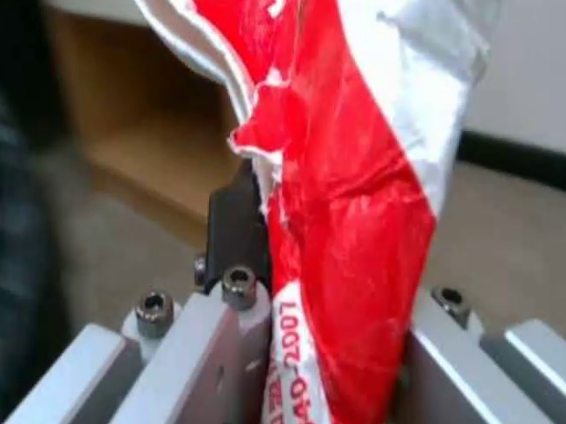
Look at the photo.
> If I'm looking through this camera, how far away is the point at 43,133? Give it in m. Digits only.
0.950
> What's the depth of the point at 511,156 in this frame? Give it in m. Digits only.
0.758
> Please report the distance between the lens and the point at 188,192. Give it in m. Digits only.
0.659
> From the camera, how far is the point at 545,146? Give it in m. Digits only.
0.730
> Estimate the distance from the camera to the point at 126,248. Give it in m. Digits only.
0.683
> Let me know whether the point at 80,205 is farther from the camera than 1.6 m. Yes or no?
No
> What distance is the point at 490,152 from the camera at? Give it in m. Digits only.
0.771
> What distance separates the point at 80,205 from the point at 490,152? Give it in m. Digits only.
0.746
